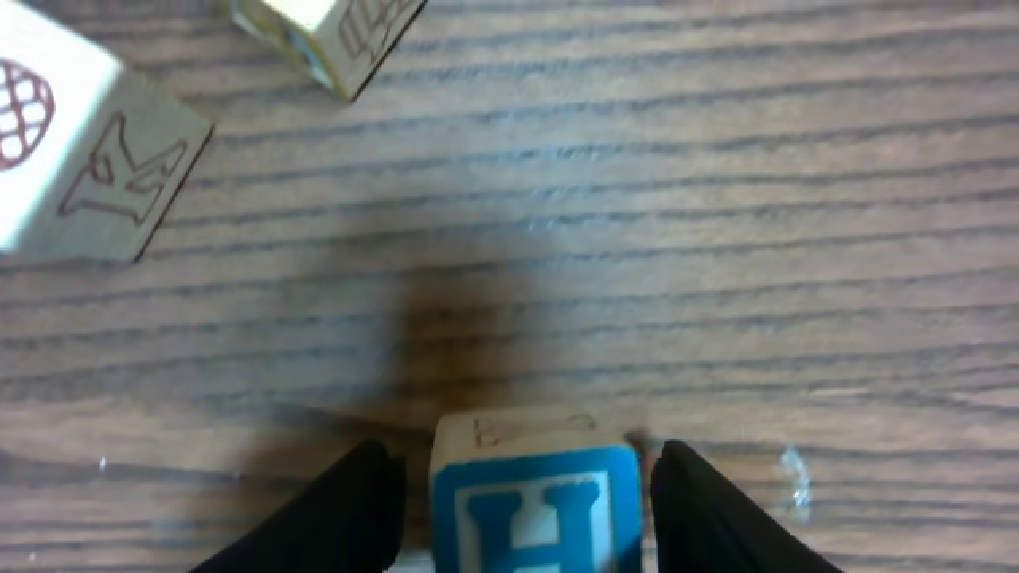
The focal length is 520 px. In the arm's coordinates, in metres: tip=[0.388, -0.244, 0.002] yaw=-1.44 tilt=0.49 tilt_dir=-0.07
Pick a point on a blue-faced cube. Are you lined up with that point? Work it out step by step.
Blue-faced cube: at (535, 470)
Where the gripper would land: (505, 470)
Gap right in the image ≈ 0.002 m
Gap up in the image ≈ 0.007 m
Image right, in the arm's axes = (cos(yaw), sin(yaw)) = (cos(-1.44), sin(-1.44)) = (0.130, -0.991)
Image up, in the arm's axes = (-sin(yaw), cos(yaw)) = (0.991, 0.130)
Move = gap right · image right + gap up · image up = 0.002 · (0.130, -0.991) + 0.007 · (0.991, 0.130) = (0.007, -0.001) m
Target = tip + move = (0.388, -0.244) + (0.007, -0.001) = (0.395, -0.245) m
Length of the move = √(0.007² + (-0.001)²) = 0.007 m
Lined up (within 0.02 m)? 0.007 < 0.02, so yes
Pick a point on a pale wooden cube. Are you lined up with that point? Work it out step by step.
Pale wooden cube: at (101, 137)
Where the gripper would land: (505, 470)
Gap right in the image ≈ -0.061 m
Gap up in the image ≈ 0.053 m
Image right, in the arm's axes = (cos(yaw), sin(yaw)) = (cos(-1.44), sin(-1.44)) = (0.130, -0.991)
Image up, in the arm's axes = (-sin(yaw), cos(yaw)) = (0.991, 0.130)
Move = gap right · image right + gap up · image up = -0.061 · (0.130, -0.991) + 0.053 · (0.991, 0.130) = (0.045, 0.067) m
Target = tip + move = (0.388, -0.244) + (0.045, 0.067) = (0.433, -0.177) m
Length of the move = √(0.045² + 0.067²) = 0.081 m
Lined up (within 0.02 m)? 0.081 ≥ 0.02, so no
